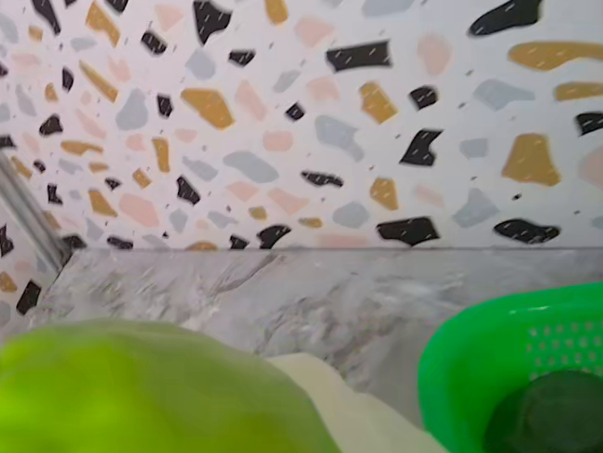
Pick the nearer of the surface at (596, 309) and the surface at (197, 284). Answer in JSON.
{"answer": "surface at (596, 309)"}
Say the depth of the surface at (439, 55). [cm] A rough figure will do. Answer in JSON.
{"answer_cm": 51}
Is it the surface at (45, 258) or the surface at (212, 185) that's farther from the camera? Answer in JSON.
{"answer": "surface at (45, 258)"}
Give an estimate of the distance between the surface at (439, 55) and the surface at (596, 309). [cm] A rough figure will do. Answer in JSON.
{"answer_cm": 22}
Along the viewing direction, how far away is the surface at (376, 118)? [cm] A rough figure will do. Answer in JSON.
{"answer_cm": 56}
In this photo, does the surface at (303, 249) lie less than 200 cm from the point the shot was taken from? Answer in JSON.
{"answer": true}
